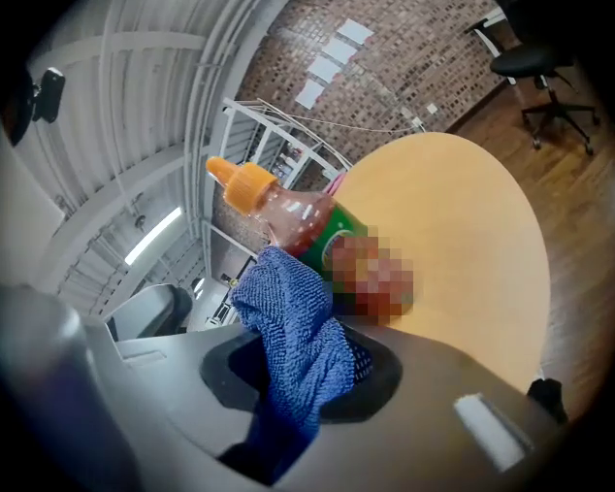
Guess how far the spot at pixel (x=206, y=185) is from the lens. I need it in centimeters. The camera is 253.0 cm from the spot at pixel (x=206, y=185).
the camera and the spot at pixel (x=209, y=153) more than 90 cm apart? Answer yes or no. Yes
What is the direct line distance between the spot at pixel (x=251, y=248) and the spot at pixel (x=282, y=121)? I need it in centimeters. Approximately 303.1 cm.
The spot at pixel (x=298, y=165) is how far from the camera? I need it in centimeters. It's 126.4 cm away.
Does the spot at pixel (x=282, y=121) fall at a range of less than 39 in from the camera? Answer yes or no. No
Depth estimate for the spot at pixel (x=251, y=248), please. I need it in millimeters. It's about 3661 mm away.
